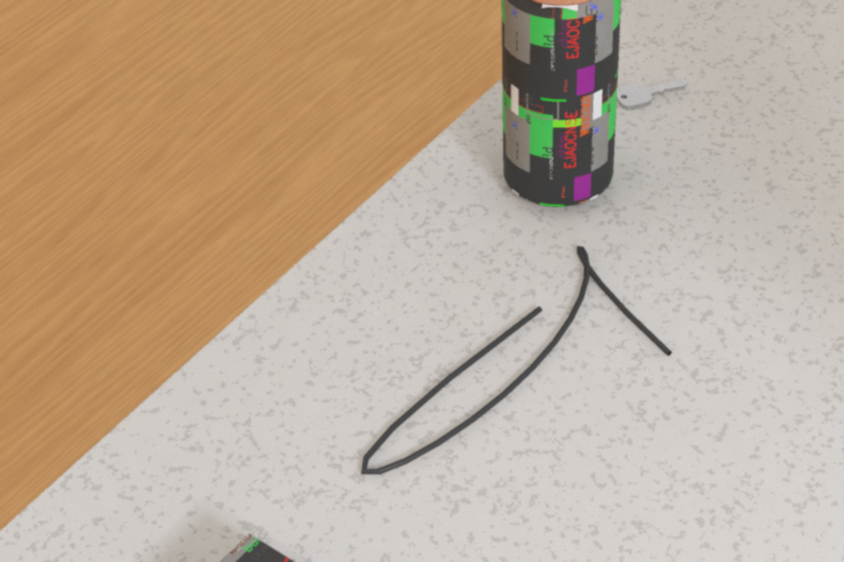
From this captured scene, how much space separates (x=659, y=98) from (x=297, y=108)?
148.8 cm

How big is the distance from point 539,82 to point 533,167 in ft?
0.191

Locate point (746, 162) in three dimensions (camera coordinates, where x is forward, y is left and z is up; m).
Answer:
(0.960, -0.185, 0.067)

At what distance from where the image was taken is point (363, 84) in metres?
2.488

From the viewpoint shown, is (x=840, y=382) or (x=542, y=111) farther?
(x=542, y=111)

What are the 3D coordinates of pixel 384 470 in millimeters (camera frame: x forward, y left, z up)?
(801, 18, -90)

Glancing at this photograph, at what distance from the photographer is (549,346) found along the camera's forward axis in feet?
2.806

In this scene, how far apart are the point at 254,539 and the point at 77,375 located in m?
1.379

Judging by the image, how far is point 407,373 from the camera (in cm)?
85.0

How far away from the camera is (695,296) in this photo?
0.882m

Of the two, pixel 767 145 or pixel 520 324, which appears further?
pixel 767 145

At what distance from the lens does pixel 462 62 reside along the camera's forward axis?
2518 mm

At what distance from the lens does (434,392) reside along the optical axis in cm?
83.6

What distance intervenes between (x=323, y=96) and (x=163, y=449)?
168.9 cm

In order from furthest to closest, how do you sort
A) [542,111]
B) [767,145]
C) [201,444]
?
[767,145], [542,111], [201,444]

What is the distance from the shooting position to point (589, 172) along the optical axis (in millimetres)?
918

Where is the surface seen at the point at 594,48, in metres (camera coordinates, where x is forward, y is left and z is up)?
(0.862, -0.088, 0.119)

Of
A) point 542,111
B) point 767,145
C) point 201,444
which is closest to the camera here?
point 201,444

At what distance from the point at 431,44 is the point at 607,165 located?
1657 millimetres

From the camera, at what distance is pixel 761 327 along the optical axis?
0.864 meters

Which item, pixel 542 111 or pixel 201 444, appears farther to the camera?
pixel 542 111

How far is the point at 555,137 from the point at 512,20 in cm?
7.1

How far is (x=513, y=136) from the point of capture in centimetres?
91.3
